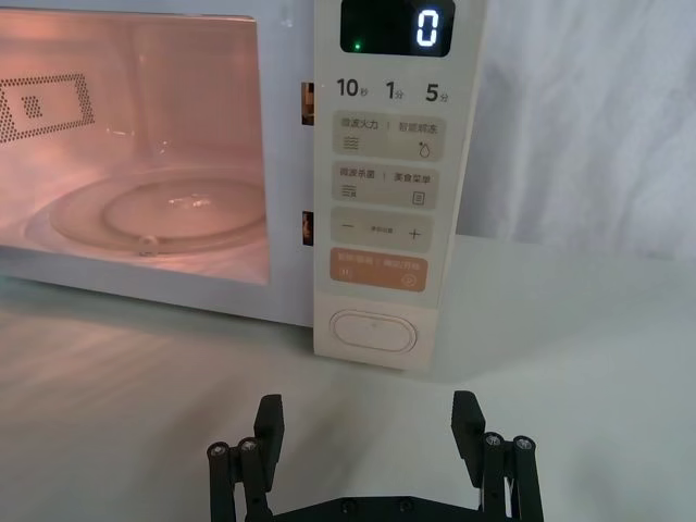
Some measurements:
For this image, is the spot at pixel [556, 158] less than 97 cm away from the camera? Return a boolean.
True

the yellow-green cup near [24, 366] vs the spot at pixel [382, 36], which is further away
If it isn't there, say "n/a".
n/a

What's the range from the camera to the spot at pixel [59, 461] in centimetres? Just the number.
23.4

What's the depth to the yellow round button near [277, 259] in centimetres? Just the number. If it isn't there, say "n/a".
n/a

